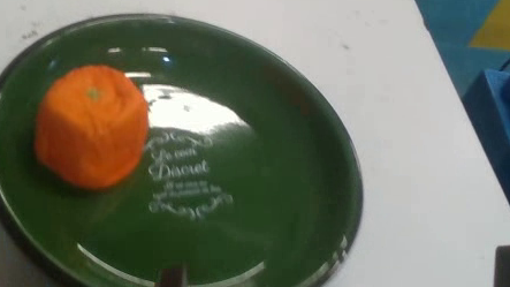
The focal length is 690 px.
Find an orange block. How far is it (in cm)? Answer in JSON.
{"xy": [90, 127], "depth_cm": 37.8}
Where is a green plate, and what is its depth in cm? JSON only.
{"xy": [299, 228], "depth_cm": 42.8}
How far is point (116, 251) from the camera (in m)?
0.387
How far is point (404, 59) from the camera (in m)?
0.567
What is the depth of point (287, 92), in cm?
47.5
